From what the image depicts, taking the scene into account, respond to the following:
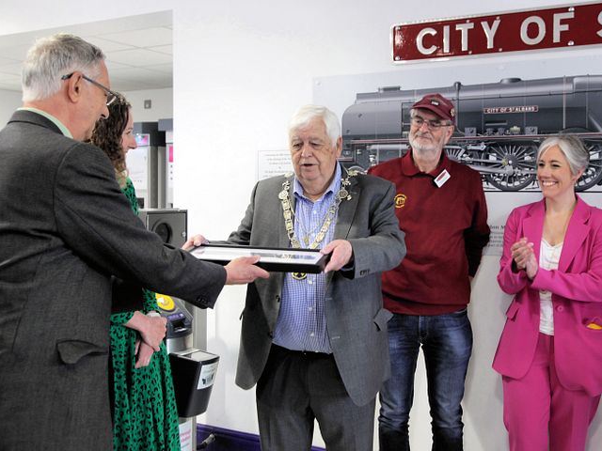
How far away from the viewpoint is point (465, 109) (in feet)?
9.89

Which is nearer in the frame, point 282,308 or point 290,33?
point 282,308

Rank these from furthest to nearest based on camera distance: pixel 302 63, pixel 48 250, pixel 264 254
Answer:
1. pixel 302 63
2. pixel 264 254
3. pixel 48 250

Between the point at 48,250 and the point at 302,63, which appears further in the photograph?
the point at 302,63

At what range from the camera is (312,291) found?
2.00 m

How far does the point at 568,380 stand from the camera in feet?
7.96

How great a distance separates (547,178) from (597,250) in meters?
0.36

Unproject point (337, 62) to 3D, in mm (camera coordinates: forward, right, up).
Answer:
(3306, 195, 878)

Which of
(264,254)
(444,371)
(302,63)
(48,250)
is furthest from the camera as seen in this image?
(302,63)

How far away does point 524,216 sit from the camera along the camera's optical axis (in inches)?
106

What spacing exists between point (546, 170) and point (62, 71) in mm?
1965

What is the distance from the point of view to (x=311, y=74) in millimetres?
3367

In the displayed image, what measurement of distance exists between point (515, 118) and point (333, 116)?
1.23 metres

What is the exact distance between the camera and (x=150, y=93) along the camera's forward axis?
9182 millimetres

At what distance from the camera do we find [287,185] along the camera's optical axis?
2.17m

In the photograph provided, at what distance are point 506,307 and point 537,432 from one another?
641mm

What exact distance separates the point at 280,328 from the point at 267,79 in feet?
6.13

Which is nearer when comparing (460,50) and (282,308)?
(282,308)

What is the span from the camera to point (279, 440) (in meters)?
2.06

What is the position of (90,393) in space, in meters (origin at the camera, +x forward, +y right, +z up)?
(1.40, -0.48, -0.38)

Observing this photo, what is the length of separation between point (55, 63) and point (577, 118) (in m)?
2.29

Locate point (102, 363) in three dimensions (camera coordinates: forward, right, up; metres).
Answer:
(1.43, -0.46, -0.32)

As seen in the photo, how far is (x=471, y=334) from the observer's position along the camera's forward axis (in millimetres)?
2731
